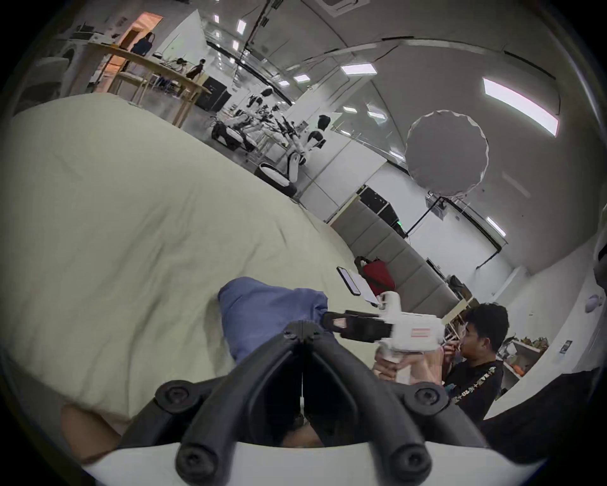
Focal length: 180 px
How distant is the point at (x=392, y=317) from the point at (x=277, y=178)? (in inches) 102.1 inches
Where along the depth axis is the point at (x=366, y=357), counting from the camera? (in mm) 430 millimetres
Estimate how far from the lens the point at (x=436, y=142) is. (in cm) 114.1 centimetres
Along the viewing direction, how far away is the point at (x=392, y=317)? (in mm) 272 millimetres
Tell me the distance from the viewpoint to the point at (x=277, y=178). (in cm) 255.6 centimetres
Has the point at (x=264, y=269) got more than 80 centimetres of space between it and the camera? Nope
